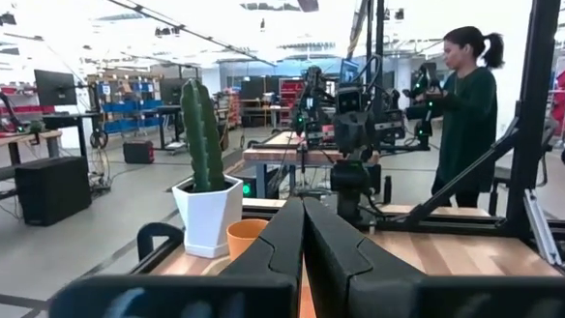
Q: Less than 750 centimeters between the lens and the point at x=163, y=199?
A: yes
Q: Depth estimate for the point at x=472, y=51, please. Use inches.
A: 69.9 inches
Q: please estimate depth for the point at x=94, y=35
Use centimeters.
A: 500.8 centimeters
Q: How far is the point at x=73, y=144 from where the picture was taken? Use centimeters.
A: 415.0 centimeters
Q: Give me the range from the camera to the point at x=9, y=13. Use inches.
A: 167.5 inches
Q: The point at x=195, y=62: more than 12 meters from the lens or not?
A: no
